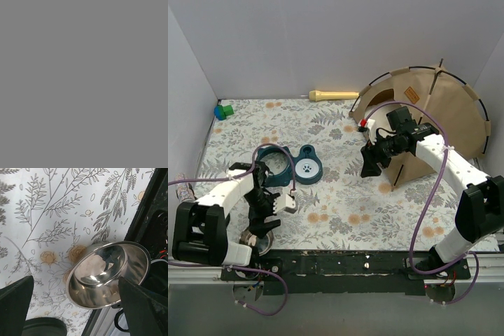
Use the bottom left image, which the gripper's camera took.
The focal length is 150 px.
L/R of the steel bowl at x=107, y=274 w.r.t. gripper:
right
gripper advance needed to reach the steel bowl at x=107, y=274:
0.052 m
